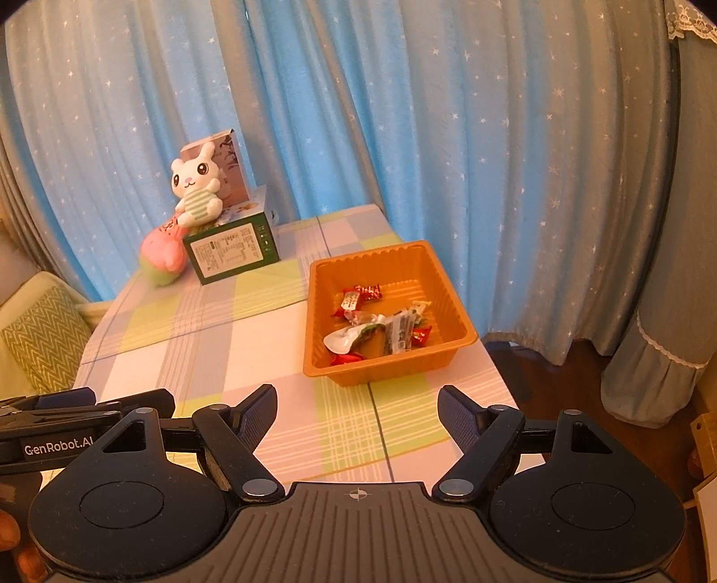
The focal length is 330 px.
> In this image, which is closer: the point at x=434, y=336 or the point at x=140, y=236?
The point at x=434, y=336.
> In this image, which is closer: the point at x=468, y=139 or the point at x=330, y=295?
The point at x=330, y=295.
> In this image, which is closer: the point at x=256, y=289 or the point at x=509, y=454?
The point at x=509, y=454.
> How far is the point at x=434, y=352 from me, looking through this camera?
Roughly 0.389 m.
> Please determine how far apart the point at x=140, y=236 and the point at x=256, y=289 are.
Roughly 0.833 m.
> Checking: how far is the point at x=509, y=454 from the point at x=330, y=295?
Roughly 0.553 m.
> What is the distance between the point at x=434, y=352 and the point at x=468, y=139, measured point to point?
Roughly 0.745 m.
